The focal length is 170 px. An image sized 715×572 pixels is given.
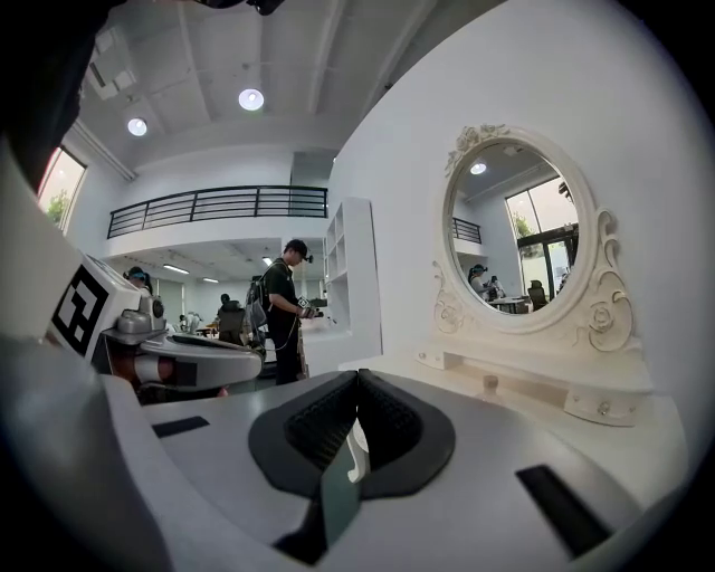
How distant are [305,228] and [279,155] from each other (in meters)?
2.28

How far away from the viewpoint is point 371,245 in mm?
1335

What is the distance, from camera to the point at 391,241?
107.2 centimetres

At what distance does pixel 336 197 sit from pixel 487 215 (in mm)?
2506

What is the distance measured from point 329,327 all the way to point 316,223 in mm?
2421

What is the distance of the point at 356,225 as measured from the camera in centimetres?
131.3

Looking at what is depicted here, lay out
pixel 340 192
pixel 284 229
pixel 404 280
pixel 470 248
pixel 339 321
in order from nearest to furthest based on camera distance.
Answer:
pixel 470 248 < pixel 404 280 < pixel 339 321 < pixel 340 192 < pixel 284 229

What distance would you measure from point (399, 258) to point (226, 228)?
11.422 feet

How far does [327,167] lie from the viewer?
3799 mm

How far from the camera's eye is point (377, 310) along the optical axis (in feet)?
4.24

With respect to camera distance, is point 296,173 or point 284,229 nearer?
point 284,229

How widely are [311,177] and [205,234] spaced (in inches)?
108.16

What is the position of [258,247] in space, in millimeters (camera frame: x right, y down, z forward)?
(-2240, -873, 3387)

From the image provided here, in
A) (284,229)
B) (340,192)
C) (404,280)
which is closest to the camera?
(404,280)

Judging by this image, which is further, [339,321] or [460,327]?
[339,321]

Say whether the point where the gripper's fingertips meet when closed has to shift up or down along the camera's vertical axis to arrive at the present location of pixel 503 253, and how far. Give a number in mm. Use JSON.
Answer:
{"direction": "up", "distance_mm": 161}

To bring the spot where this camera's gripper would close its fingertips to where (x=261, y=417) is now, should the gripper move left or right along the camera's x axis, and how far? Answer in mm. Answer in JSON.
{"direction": "left", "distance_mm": 29}

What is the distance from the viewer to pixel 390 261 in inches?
43.39

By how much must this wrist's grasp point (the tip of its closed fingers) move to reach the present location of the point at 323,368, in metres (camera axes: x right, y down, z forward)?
(-0.251, 0.531, 1.022)

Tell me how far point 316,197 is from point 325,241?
78.82 inches

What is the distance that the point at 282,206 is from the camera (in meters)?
3.19

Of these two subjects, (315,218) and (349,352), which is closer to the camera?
(349,352)

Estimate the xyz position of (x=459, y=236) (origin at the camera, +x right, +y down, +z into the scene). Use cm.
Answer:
(39.5, -19.9, 59.5)

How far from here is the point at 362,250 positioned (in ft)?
4.28

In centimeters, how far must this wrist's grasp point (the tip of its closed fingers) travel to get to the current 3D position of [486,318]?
54.4

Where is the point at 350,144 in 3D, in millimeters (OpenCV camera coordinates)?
(-122, -1880, 1849)

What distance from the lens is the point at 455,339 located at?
588 millimetres
